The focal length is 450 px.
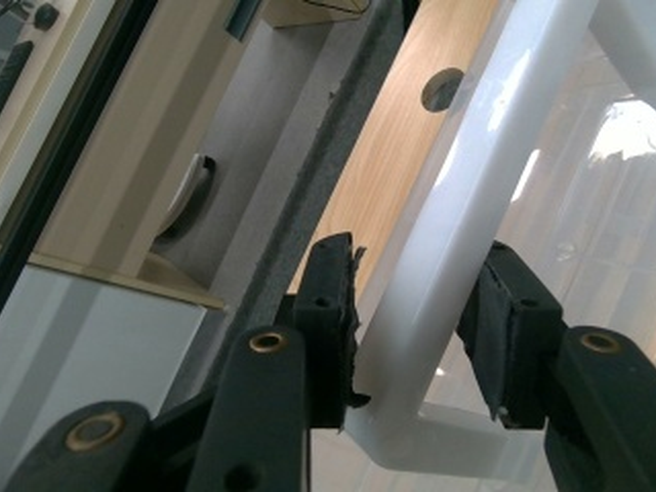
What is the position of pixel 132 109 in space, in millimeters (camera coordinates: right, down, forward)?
(-522, -367, 1228)

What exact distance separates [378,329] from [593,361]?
0.042 metres

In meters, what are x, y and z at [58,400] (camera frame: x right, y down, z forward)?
(-0.740, 0.427, 1.278)

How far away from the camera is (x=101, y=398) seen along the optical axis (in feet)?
4.451

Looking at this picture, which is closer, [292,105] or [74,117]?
[74,117]

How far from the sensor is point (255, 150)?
1745 mm

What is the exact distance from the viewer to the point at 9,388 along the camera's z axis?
1.193 metres

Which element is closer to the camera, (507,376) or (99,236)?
(507,376)

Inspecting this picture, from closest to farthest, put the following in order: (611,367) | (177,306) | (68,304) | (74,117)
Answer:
(611,367), (74,117), (68,304), (177,306)

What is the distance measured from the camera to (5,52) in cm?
153.4

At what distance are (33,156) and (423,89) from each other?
1.026 m

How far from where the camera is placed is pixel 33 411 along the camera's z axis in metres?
1.245

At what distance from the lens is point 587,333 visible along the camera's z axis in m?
0.070

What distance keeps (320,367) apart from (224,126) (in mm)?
2016

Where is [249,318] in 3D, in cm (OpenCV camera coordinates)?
(-25.1, 23.5, 145.6)

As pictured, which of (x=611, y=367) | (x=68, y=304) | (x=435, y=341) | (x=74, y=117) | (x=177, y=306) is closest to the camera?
(x=611, y=367)

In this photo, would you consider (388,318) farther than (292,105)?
No

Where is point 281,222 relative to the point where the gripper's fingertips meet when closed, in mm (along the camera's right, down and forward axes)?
(-170, -85, 1392)

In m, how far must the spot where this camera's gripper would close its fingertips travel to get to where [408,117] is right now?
0.374

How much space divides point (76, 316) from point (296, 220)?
671 millimetres

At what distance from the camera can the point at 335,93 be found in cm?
153.6

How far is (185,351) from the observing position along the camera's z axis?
1497 mm

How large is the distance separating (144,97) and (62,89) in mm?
199

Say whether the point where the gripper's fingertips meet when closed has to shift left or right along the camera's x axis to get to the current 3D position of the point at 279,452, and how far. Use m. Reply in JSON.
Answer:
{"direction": "left", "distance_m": 0.025}

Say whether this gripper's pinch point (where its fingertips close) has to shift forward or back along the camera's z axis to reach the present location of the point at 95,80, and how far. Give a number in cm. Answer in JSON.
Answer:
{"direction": "forward", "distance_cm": 74.9}

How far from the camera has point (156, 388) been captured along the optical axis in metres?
1.467
